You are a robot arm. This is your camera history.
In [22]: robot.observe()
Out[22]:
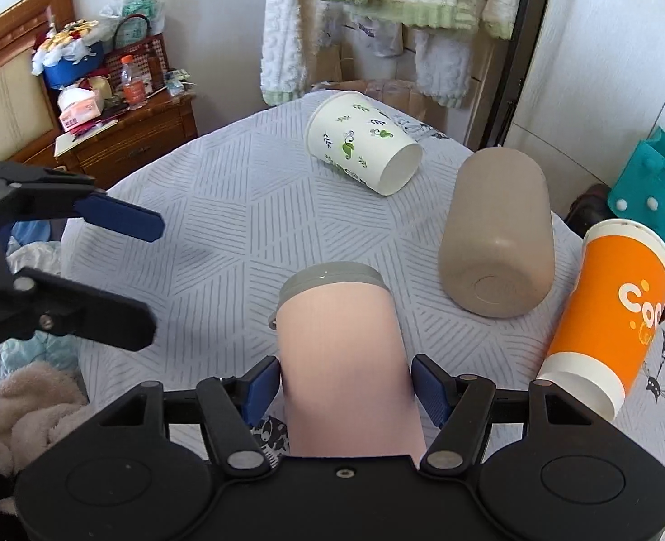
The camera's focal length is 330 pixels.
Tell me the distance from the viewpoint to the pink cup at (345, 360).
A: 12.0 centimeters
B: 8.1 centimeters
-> A
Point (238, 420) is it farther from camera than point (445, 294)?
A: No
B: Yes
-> A
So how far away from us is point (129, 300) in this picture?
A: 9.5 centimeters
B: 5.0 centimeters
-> A
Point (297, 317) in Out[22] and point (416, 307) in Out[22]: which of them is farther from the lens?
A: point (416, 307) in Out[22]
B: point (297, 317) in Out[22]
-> A
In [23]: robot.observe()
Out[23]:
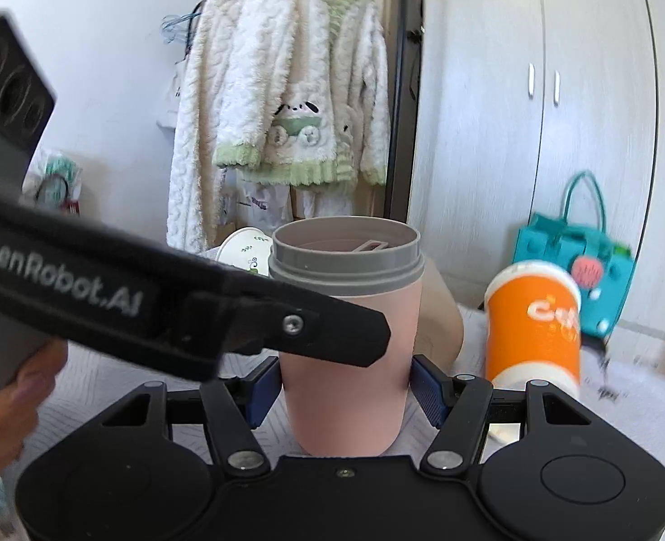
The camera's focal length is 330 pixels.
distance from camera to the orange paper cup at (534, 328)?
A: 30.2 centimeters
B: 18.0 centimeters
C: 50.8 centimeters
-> B
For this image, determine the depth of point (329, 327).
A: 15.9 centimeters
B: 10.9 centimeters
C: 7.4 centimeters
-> C
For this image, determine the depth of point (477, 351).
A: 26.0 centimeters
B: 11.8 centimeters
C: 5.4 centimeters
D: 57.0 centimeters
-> A
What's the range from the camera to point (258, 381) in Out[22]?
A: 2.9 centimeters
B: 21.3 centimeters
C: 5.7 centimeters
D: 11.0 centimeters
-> D
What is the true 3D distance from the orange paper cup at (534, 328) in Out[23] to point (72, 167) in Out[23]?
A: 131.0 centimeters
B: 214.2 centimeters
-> A
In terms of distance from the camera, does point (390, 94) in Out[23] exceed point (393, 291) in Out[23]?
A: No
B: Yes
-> B
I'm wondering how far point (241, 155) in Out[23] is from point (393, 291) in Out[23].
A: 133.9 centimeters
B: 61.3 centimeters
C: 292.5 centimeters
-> B
